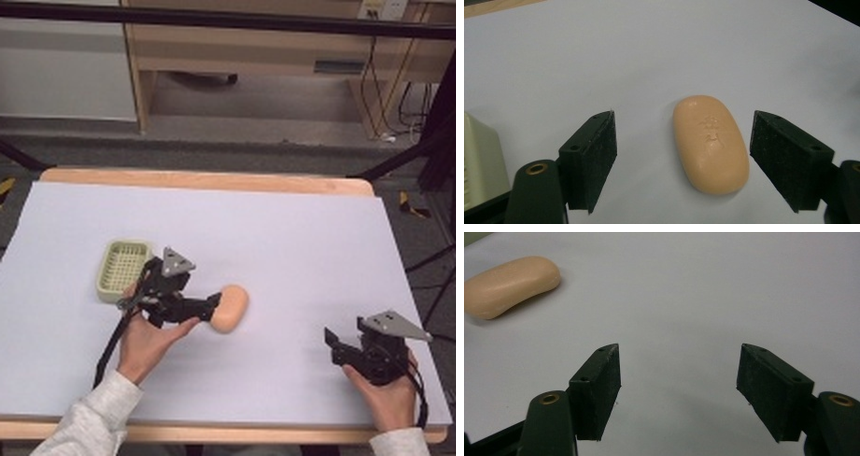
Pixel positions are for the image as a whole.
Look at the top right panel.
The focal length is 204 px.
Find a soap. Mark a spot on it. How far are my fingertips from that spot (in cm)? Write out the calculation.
Where the fingertips would meet: pixel (679, 125), depth ≈ 11.4 cm
Soap: pixel (710, 143), depth ≈ 16.4 cm
Forward = object depth - fingertip depth = 16.4 - 11.4 = 5.0 cm
Right of the fingertips ≈ 2.9 cm
Down from the fingertips ≈ 1.8 cm
Straight-line distance = √(forward² + right² + down²) = √(5.0² + 2.9² + 1.8²) = 6.1 cm
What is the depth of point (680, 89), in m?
0.225
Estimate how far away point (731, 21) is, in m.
0.310
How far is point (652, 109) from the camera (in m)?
0.207
